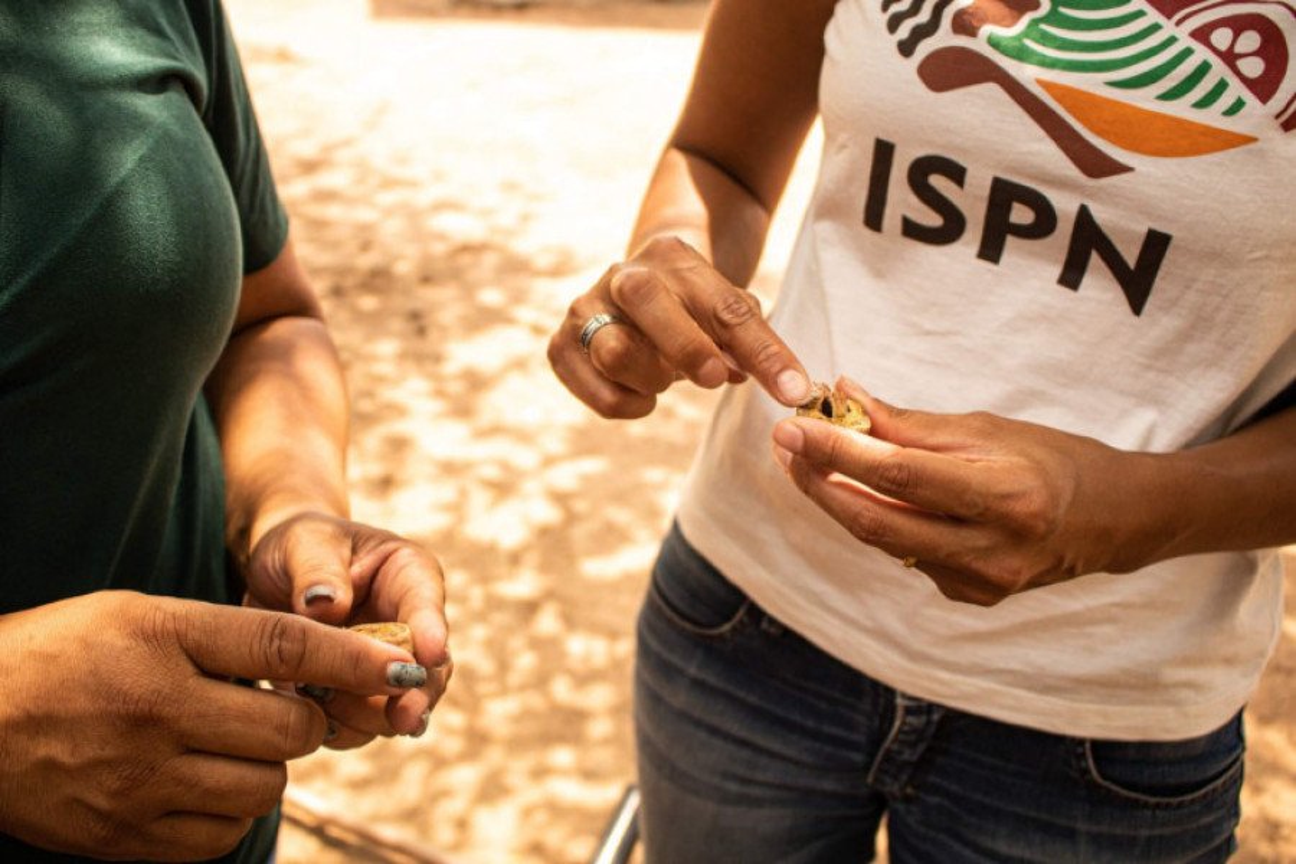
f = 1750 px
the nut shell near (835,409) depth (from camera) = 0.81 m
